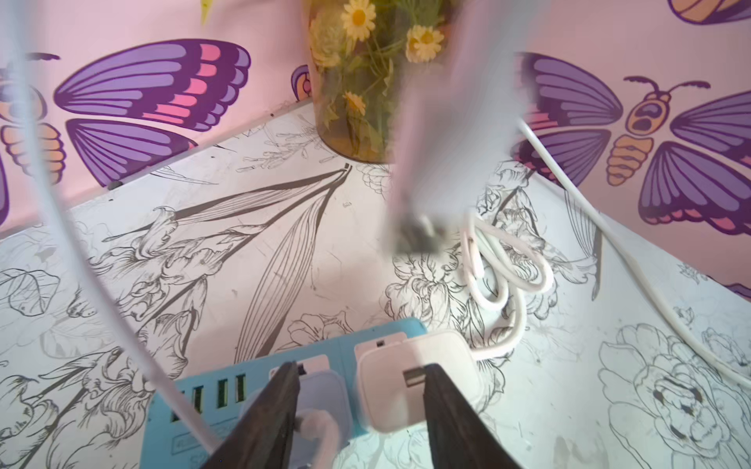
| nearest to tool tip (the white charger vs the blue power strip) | the white charger |
